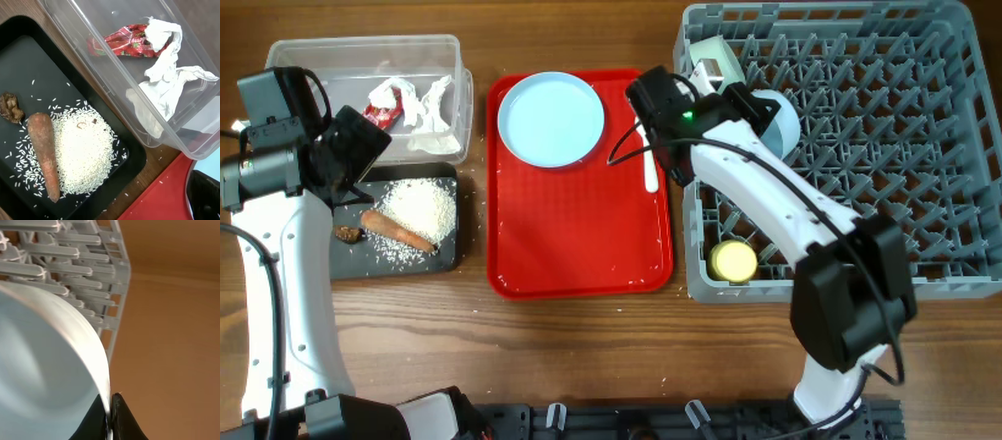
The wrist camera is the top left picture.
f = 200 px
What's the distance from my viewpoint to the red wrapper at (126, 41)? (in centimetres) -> About 30.9 cm
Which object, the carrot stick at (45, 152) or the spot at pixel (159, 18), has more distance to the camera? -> The spot at pixel (159, 18)
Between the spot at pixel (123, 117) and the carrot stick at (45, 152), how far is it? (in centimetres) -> About 13.0 cm
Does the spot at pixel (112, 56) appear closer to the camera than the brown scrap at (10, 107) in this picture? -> Yes
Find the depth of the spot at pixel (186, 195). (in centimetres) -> About 34.5 cm
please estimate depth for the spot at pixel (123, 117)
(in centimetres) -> About 31.7 cm
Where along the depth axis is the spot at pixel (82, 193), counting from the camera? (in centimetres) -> About 29.5 cm
